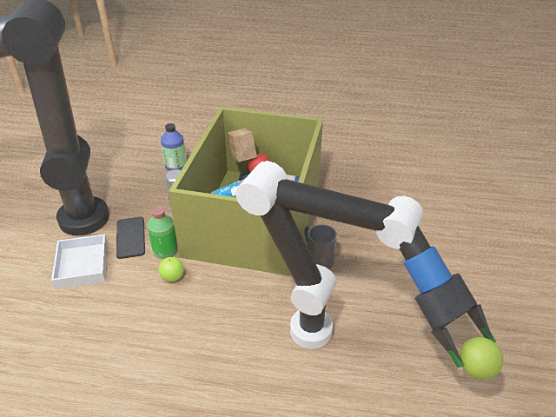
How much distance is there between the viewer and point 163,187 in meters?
1.604

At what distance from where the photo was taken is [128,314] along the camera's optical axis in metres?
1.238

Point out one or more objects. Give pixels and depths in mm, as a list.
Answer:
- mug (321,250): 1299 mm

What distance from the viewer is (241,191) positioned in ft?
3.185

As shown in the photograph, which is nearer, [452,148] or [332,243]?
[332,243]

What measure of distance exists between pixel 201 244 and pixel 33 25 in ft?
1.987

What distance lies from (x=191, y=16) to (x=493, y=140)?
5.258ft

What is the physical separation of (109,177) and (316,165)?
0.646m

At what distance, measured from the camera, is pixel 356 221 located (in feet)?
3.309

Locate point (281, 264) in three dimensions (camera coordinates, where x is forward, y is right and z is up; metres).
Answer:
(1.311, 0.007, -0.138)

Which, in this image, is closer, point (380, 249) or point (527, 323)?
point (527, 323)

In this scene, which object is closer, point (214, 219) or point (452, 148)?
point (214, 219)

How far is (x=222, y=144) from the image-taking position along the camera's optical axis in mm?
1571

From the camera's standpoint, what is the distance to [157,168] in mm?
1678

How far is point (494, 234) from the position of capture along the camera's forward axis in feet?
4.742

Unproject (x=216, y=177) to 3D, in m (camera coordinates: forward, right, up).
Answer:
(1.558, -0.179, 0.090)

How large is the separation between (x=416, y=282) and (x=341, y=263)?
0.362 meters

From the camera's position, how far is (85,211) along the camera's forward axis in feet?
4.692
